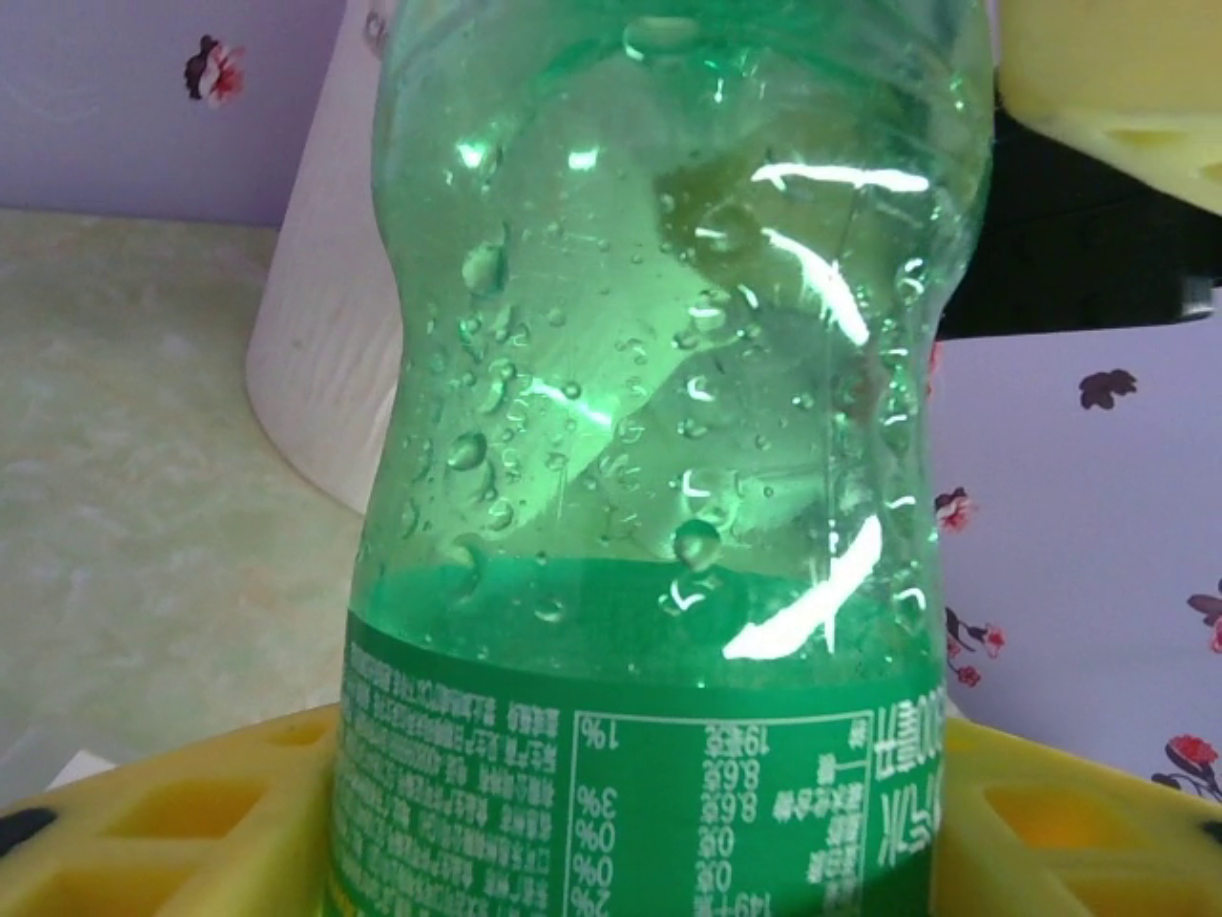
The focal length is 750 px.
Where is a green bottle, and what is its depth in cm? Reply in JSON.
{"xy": [646, 644], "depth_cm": 5.3}
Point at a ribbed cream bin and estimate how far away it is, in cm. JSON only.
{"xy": [325, 352], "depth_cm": 37.7}
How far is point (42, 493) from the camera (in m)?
0.338
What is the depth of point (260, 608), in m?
0.361
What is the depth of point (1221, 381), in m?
0.574
